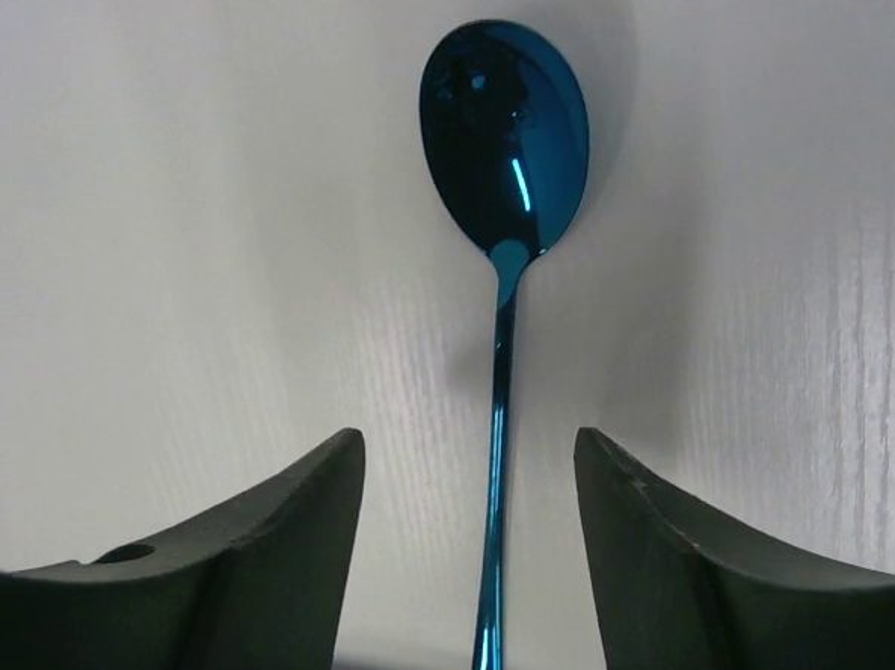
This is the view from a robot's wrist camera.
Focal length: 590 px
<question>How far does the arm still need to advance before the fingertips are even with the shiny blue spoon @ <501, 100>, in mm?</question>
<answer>~40 millimeters.</answer>
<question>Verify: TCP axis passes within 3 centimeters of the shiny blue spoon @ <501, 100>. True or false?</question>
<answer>False.</answer>
